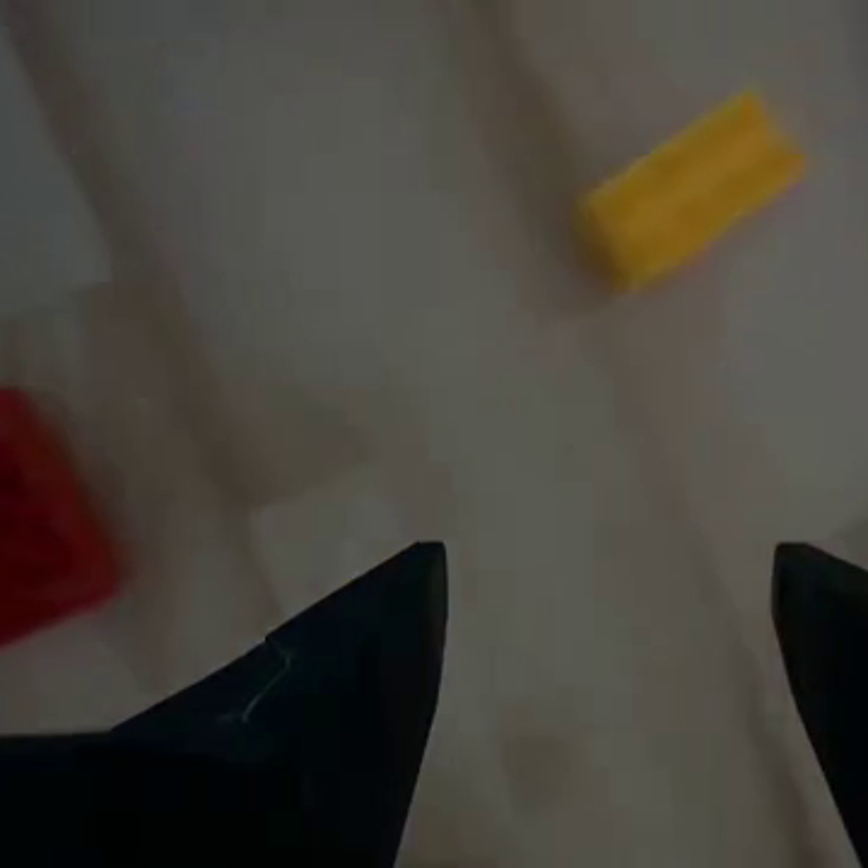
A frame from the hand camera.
Relative to the gripper, the small yellow block seen at (719, 169) is on the right.
From the hand camera's perspective, the small yellow block seen at (719, 169) is offset from the gripper centerline by 1.9 inches up.
Along the tool axis, the small yellow block seen at (719, 169) sits beyond the tool tip by 6.1 inches.
